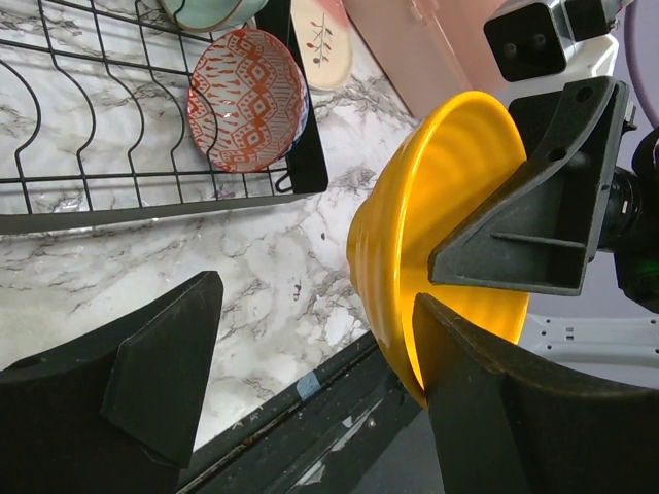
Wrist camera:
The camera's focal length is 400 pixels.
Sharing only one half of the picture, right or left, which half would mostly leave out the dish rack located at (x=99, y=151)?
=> Right
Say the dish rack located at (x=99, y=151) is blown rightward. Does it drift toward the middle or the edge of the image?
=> The middle
